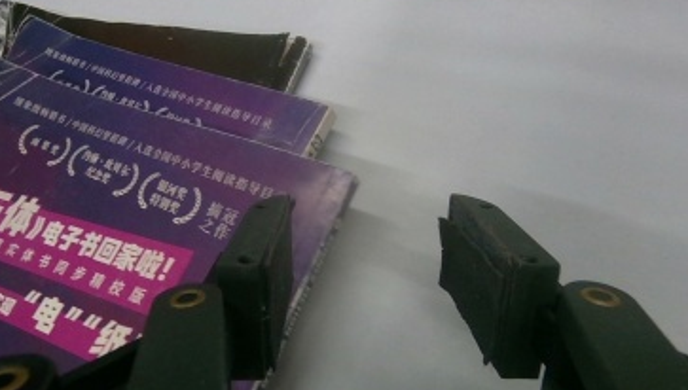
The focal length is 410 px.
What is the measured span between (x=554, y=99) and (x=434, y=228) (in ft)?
0.204

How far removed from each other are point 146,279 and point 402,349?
85 mm

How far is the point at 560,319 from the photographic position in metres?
0.066

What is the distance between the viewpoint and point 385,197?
146 millimetres

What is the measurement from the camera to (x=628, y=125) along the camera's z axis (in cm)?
13.5

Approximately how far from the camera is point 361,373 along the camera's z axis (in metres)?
0.124

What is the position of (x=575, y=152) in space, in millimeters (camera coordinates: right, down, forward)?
(75, -14, 136)

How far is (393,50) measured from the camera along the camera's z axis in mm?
172

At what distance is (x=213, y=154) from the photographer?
146 mm

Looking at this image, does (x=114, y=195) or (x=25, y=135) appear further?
(x=25, y=135)

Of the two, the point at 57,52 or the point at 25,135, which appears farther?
the point at 57,52

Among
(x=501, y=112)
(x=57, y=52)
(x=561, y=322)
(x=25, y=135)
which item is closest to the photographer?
(x=561, y=322)

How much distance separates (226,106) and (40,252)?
88 mm

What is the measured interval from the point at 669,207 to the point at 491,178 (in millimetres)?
50

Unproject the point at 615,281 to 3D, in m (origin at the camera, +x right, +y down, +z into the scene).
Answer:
(0.077, 0.024, 0.118)

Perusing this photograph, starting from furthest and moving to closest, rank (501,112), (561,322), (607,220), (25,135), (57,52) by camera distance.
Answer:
(57,52) → (25,135) → (501,112) → (607,220) → (561,322)

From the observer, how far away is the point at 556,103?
0.144 metres

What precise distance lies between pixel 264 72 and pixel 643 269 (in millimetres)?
152

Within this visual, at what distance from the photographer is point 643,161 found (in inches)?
5.08

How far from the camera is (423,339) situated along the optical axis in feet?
0.406

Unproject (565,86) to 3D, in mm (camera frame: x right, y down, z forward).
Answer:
(78, -38, 146)

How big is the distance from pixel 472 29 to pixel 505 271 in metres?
0.126

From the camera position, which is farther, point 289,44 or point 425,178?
point 289,44
